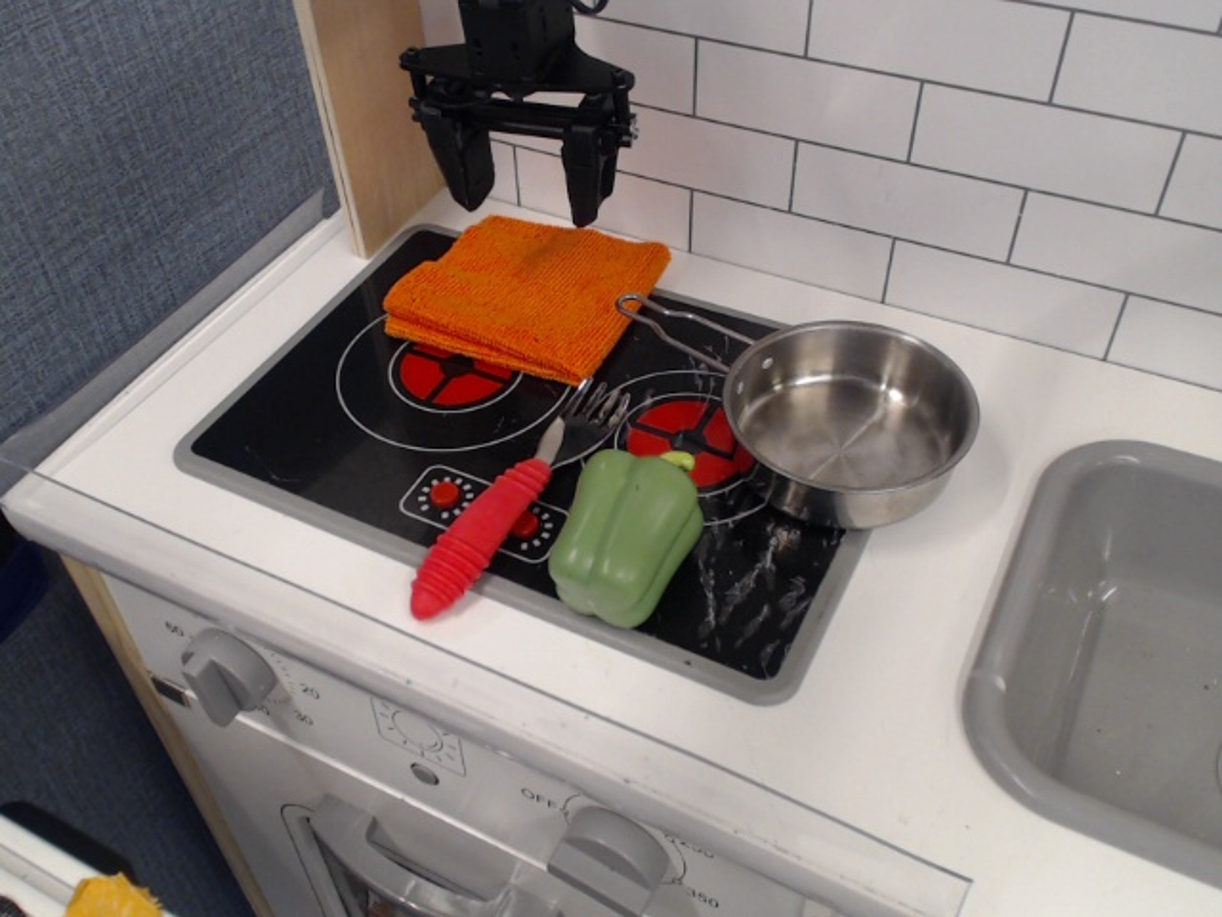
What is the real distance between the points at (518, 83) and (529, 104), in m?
0.024
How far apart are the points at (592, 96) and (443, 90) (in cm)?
6.6
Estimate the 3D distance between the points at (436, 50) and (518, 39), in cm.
5.7
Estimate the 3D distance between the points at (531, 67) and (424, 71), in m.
0.053
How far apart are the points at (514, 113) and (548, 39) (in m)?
0.034
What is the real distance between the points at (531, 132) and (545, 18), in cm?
4.8
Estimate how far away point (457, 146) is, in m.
0.505
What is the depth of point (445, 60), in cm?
48.9
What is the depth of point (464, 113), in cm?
50.0
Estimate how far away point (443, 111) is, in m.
0.495
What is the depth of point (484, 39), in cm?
46.1
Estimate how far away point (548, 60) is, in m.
0.478
